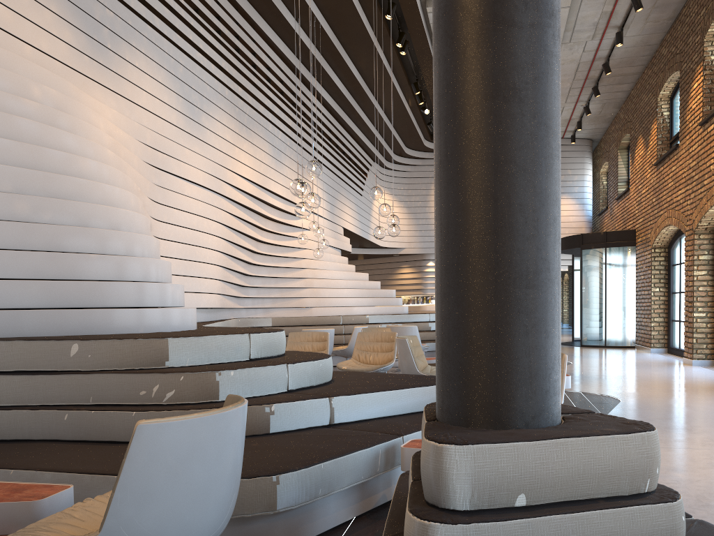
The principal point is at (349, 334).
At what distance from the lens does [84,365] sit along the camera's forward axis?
3333 millimetres

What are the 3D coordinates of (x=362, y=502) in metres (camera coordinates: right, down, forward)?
(0.06, 0.85, 3.11)

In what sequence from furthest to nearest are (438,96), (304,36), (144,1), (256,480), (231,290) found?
(304,36)
(231,290)
(144,1)
(256,480)
(438,96)

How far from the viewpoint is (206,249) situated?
7.39 meters

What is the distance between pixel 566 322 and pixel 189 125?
2625 centimetres

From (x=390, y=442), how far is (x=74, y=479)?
4.93 feet

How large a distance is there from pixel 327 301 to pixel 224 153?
4435mm

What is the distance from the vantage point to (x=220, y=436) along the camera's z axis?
6.04 ft

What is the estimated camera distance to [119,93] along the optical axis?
224 inches

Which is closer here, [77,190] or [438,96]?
[438,96]

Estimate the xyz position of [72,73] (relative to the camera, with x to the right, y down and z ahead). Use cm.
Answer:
(-228, -215, 507)

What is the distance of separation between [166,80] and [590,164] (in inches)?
625

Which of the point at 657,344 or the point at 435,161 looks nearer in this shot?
the point at 435,161

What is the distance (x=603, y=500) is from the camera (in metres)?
1.65

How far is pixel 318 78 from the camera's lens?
38.3 feet

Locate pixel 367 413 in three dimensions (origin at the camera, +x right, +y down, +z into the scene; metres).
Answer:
(0.10, 0.47, 3.69)

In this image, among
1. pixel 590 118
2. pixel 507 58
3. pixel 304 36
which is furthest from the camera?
pixel 590 118

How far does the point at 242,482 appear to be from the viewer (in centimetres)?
251

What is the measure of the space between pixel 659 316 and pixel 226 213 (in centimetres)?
955

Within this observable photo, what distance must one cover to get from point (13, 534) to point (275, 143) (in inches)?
340

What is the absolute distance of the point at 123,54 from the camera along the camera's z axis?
574 centimetres

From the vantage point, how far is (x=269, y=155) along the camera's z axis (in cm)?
943

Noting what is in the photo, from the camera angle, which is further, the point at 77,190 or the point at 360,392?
the point at 77,190
